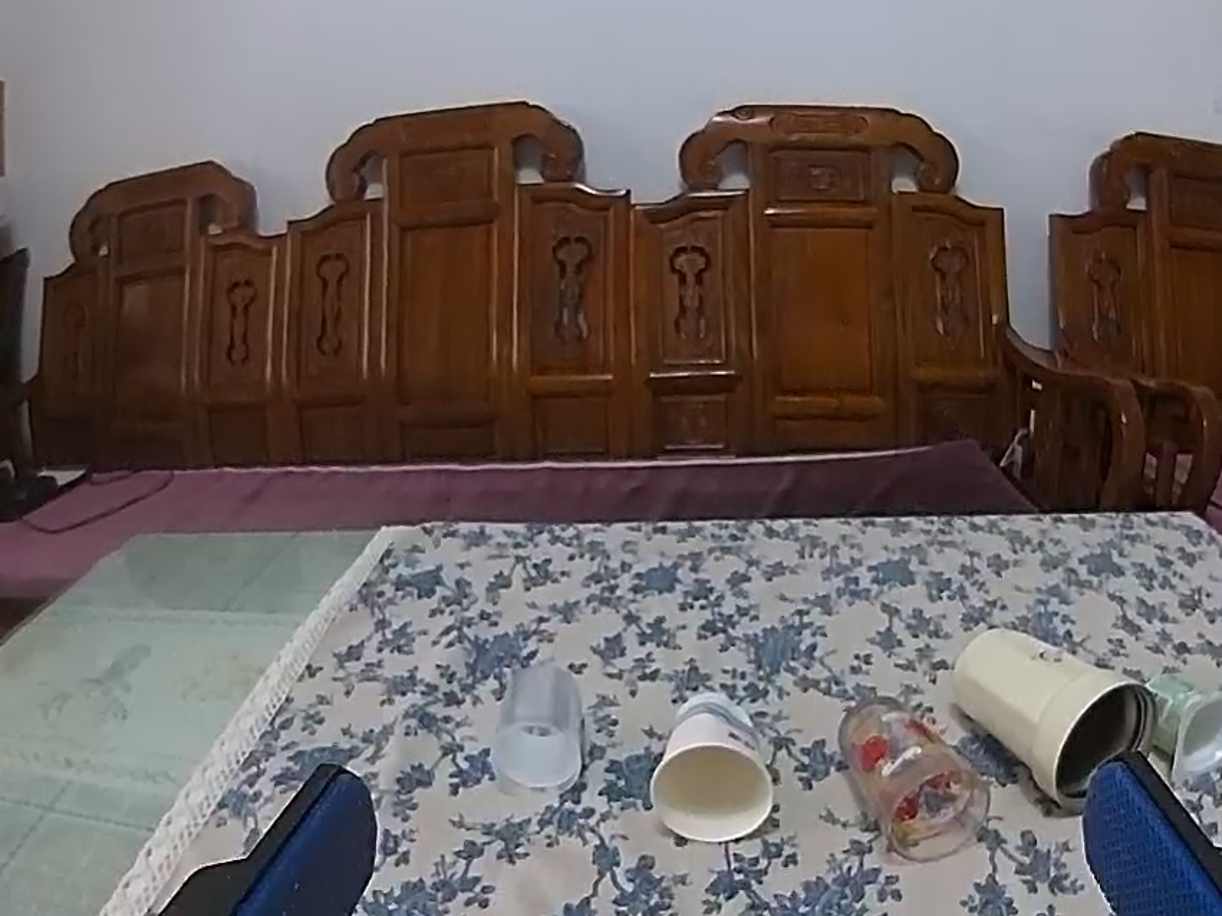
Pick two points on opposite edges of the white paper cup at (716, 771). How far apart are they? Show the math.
Real size ≈ 7.0 cm
Endpoints: (665, 750), (773, 794)
Size in the image = √((773 - 665)² + (794 - 750)²) = 117 px
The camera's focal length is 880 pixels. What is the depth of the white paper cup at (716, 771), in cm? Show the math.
Distance from the camera = focal length · real size / size in the image = 880 · 7.0 / 117 = 52.6 cm
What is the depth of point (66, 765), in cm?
53.2
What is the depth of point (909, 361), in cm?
161.7
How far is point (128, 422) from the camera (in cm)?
162.0
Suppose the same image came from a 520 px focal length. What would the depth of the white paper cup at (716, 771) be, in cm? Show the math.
Distance from the camera = focal length · real size / size in the image = 520 · 7.0 / 117 = 31.1 cm
